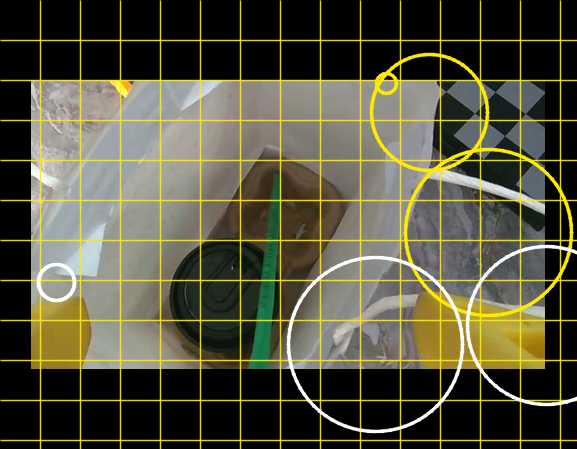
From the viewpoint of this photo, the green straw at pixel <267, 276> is 10.9 inches away.
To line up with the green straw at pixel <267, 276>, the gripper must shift right.
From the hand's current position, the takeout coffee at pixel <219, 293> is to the left.
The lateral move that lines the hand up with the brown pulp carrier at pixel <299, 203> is 2.3 inches to the right.
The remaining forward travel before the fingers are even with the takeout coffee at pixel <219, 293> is 5.6 inches.
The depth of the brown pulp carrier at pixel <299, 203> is 16.1 inches.
